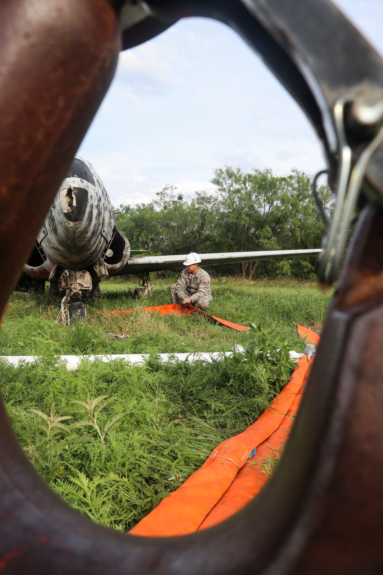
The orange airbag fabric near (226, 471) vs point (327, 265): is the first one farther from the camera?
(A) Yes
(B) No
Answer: (A) Yes
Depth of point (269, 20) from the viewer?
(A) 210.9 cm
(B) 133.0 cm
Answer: (B) 133.0 cm
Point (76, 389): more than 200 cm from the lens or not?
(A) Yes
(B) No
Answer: (A) Yes
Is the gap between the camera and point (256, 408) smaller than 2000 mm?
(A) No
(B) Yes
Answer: (A) No
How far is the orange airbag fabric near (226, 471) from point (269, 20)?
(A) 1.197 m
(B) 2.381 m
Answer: (B) 2.381 m
